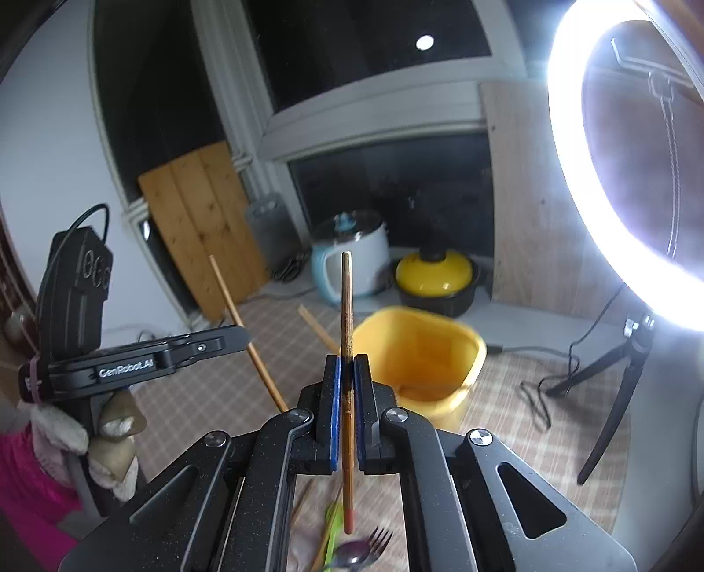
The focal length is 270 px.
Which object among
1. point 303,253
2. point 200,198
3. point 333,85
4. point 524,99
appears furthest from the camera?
point 303,253

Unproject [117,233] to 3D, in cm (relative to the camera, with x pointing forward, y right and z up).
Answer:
(44.7, -53.1, 13.7)

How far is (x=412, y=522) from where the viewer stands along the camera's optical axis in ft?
0.136

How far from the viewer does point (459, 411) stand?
0.243 meters

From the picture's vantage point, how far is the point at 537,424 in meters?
0.260

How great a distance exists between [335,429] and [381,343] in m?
0.262

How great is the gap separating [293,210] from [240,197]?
0.187 meters

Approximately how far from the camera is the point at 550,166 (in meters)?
0.301

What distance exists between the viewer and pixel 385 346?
338 millimetres

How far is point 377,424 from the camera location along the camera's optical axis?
0.076m

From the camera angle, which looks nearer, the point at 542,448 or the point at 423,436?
the point at 423,436

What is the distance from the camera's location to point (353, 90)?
1.480 ft

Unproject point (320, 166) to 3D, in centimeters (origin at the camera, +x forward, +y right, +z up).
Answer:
(70.6, -7.6, 35.7)

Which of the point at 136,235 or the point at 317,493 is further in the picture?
the point at 136,235

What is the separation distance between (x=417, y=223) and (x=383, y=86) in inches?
13.42

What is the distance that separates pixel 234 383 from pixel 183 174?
515mm

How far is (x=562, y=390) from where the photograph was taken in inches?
10.13

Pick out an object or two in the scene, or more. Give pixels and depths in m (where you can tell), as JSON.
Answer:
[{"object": "cable", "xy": [537, 396]}, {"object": "spoon", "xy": [352, 552]}, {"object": "yellow utensil holder", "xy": [423, 352], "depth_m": 0.331}, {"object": "tripod", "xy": [632, 381]}]
